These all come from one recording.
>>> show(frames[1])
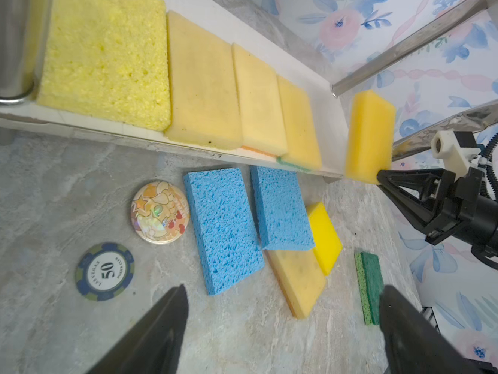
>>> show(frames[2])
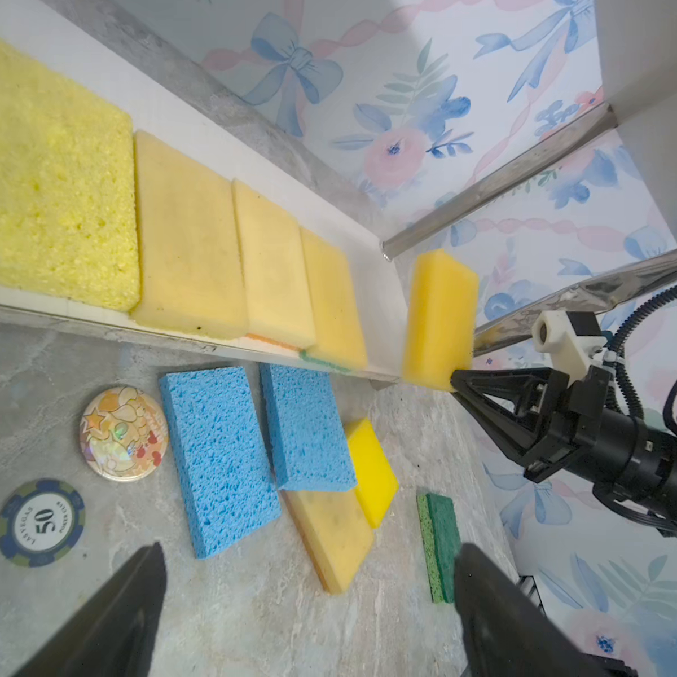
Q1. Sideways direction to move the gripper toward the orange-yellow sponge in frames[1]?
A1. Right

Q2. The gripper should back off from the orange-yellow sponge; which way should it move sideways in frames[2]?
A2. Left

